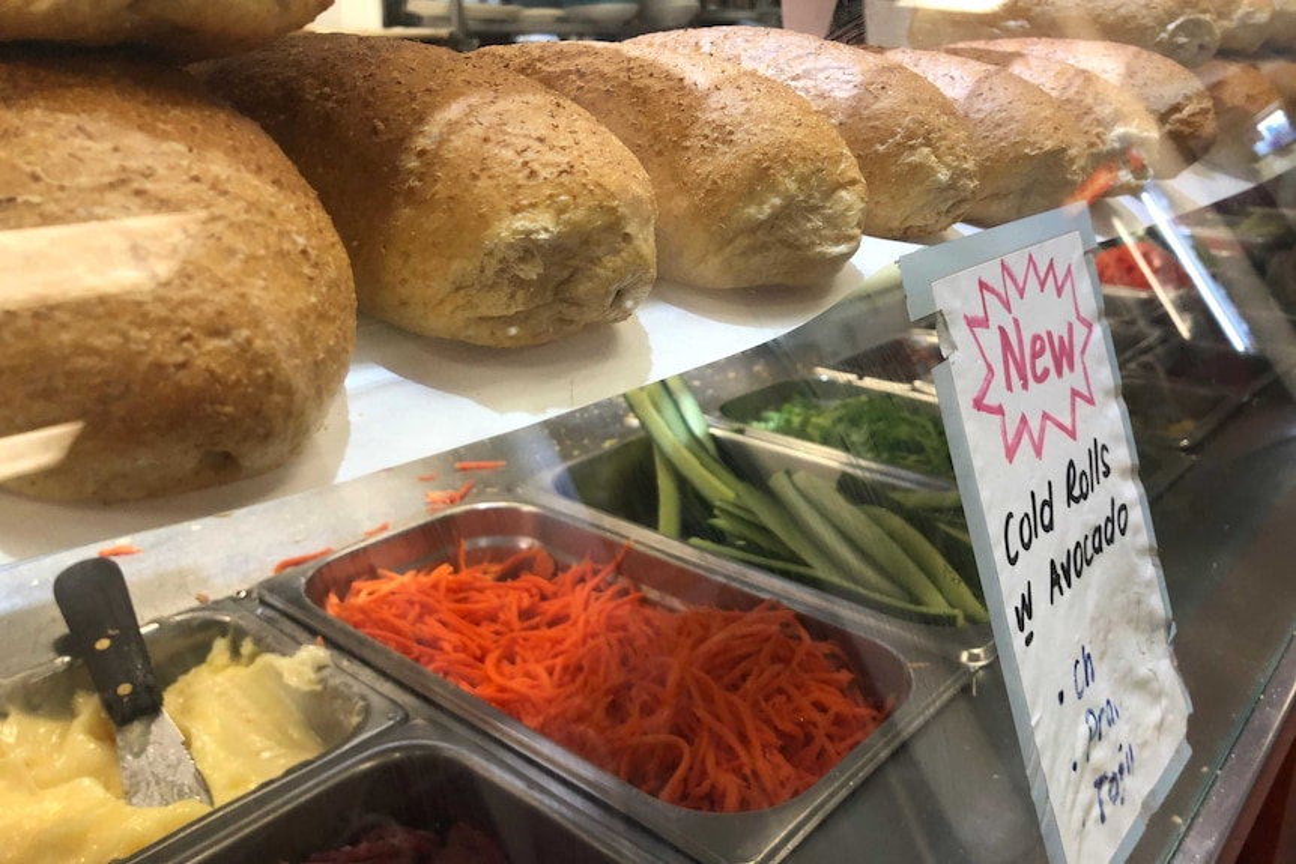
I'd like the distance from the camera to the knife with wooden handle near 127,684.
The knife with wooden handle near 127,684 sits about 59.7 centimetres away.
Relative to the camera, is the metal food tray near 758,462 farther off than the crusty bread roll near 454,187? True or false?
true
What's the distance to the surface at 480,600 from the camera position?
It's 72.2 centimetres away.
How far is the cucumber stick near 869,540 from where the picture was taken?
Around 74.1 centimetres.
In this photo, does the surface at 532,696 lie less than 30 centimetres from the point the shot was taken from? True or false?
false
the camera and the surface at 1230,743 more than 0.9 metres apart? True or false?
false
